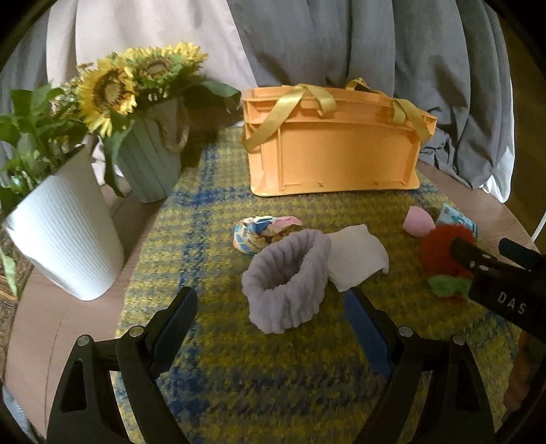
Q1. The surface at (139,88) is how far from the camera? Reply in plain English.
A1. Measured from the camera, the surface at (139,88) is 16.1 cm away.

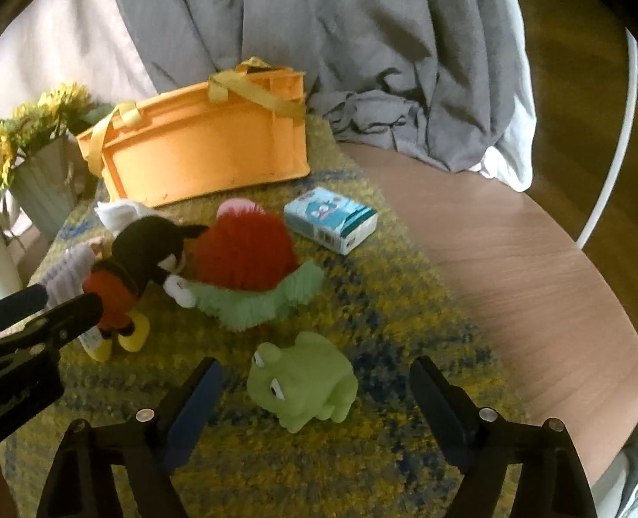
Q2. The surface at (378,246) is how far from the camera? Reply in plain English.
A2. Measured from the camera, the surface at (378,246) is 24.1 cm away.

